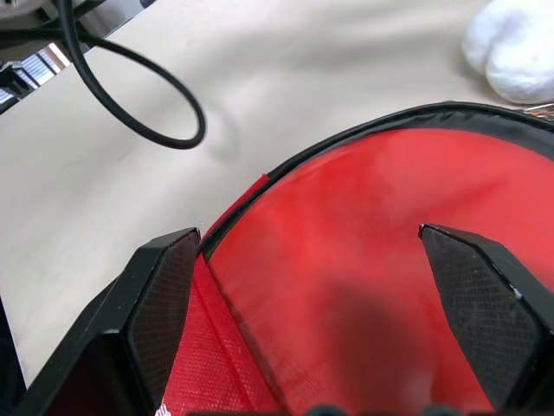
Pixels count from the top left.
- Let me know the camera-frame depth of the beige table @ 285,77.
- 287 millimeters
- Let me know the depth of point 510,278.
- 68 millimeters
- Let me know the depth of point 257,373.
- 129 millimeters
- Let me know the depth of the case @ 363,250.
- 152 millimeters
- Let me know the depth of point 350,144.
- 187 millimeters
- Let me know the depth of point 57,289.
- 240 millimeters
